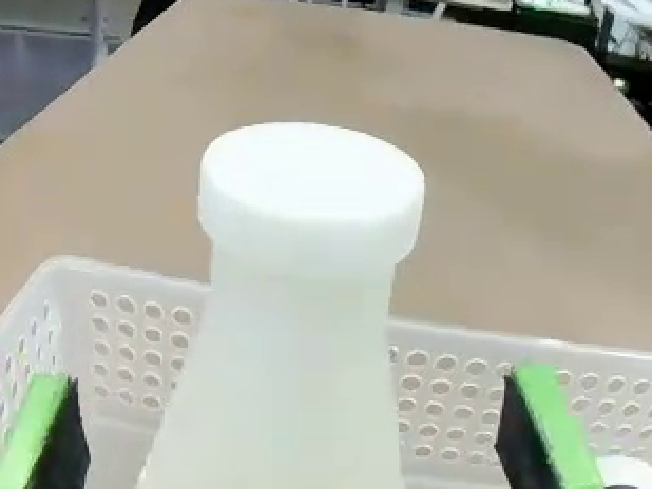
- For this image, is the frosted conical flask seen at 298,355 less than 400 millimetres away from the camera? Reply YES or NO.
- YES.
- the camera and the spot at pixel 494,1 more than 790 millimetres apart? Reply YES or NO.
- YES.
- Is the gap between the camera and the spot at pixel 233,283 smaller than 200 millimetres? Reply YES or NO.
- YES.
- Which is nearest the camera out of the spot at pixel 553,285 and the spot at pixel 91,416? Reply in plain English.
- It looks like the spot at pixel 91,416 is nearer.
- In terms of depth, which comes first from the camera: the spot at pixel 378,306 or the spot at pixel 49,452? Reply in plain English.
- The nearer one is the spot at pixel 49,452.
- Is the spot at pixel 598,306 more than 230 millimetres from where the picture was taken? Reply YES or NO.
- YES.
